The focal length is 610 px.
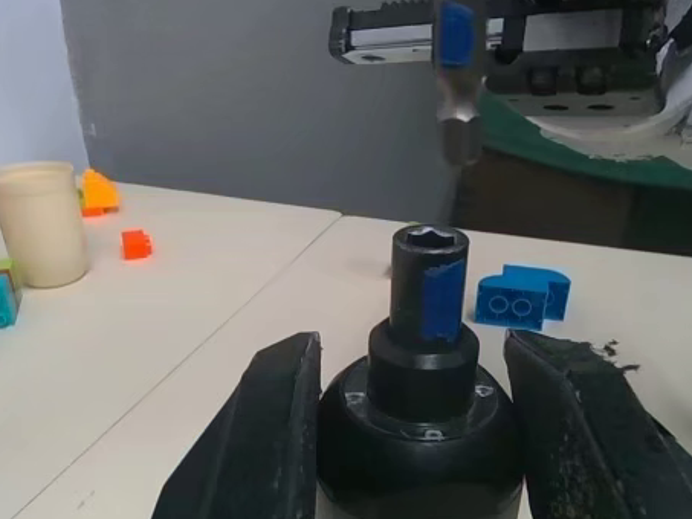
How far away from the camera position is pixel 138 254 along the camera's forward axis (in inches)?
21.09

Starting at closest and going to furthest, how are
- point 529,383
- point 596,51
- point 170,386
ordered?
1. point 529,383
2. point 596,51
3. point 170,386

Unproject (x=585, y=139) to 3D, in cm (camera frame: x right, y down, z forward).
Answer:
(8.4, -4.2, 21.2)

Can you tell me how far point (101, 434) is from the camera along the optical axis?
320mm

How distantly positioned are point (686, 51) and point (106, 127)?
0.791 m

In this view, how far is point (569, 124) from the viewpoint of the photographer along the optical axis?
0.195 m

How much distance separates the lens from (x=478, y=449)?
79 millimetres

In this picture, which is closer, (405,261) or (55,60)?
(405,261)

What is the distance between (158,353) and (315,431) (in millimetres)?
340

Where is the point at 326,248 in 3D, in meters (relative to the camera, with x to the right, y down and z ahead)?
(-0.018, -0.010, 0.553)

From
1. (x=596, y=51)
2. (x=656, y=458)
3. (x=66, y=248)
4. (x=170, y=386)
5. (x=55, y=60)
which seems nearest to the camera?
(x=656, y=458)

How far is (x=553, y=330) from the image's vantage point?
40.3 centimetres

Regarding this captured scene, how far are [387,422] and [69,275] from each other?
1.533ft

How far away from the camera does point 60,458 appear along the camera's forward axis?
30.4 centimetres

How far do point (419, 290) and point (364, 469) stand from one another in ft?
0.083

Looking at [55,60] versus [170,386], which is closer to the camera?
[170,386]

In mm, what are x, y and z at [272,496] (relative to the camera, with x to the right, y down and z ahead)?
(-7, 24, 59)

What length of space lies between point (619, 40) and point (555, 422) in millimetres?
111

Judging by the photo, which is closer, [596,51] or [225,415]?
[225,415]

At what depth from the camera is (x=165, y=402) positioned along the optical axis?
0.346 meters

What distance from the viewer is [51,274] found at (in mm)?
477

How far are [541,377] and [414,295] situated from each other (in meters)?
0.020

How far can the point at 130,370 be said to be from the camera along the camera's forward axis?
0.378 meters
